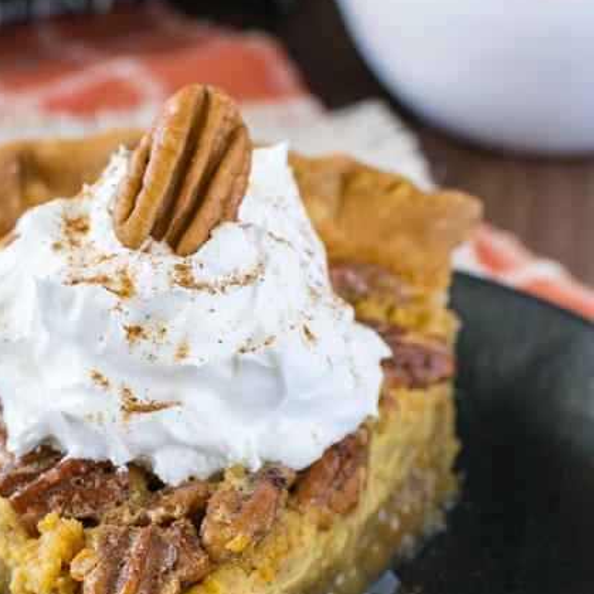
Distance of the slice of pie at [170, 399] from the lens?
1) 183 mm
2) 336 mm
3) 99 mm
4) 54 mm
2)
Please tell me the depth of the whipped cream dollop as seen from the camera.
1) 578 mm
2) 337 mm
3) 115 mm
4) 197 mm
2)
Distance of the pecan nut at [185, 172] from the lens?
1) 343 mm
2) 511 mm
1)
